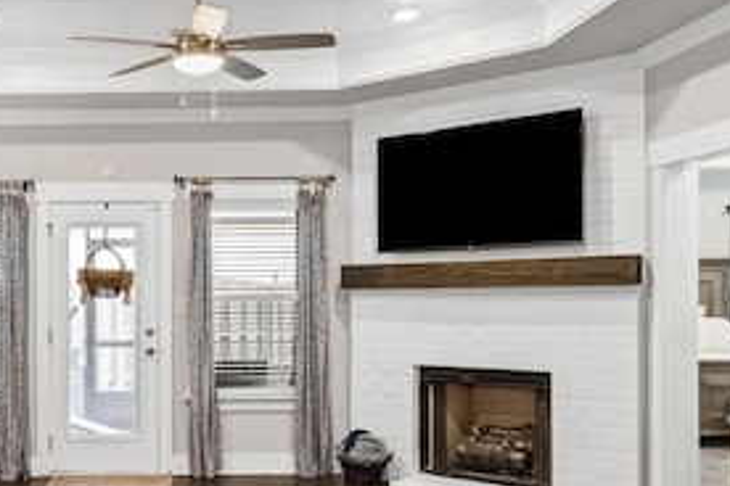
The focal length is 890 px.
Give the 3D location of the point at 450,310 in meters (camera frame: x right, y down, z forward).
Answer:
(0.55, 0.47, 6.24)

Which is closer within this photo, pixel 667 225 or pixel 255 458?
pixel 667 225

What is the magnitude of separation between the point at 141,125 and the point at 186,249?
989 mm

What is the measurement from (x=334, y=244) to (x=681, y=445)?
2.63m

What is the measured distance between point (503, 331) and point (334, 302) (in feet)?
4.26

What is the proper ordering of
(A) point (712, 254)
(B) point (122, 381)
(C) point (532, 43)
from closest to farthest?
(C) point (532, 43) < (B) point (122, 381) < (A) point (712, 254)

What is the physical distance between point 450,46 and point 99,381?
3392mm

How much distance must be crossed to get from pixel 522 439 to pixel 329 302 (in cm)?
164

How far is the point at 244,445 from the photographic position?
6521 mm

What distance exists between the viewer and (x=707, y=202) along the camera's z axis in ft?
29.3

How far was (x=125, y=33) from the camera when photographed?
5.44m

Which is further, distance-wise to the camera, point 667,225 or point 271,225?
point 271,225

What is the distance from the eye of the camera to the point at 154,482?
19.9ft

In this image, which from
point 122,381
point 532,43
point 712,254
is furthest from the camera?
point 712,254

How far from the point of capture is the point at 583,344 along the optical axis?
228 inches

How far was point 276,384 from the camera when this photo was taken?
6674mm

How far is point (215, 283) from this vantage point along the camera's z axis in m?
6.59

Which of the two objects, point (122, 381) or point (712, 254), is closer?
point (122, 381)

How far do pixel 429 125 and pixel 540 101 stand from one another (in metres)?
0.76

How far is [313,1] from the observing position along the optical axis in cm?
514

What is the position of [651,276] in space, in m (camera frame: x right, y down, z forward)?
(1.62, 0.21, 5.59)

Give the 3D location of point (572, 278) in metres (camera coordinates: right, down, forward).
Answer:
(1.22, 0.23, 5.75)

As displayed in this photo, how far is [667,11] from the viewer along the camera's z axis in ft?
16.0
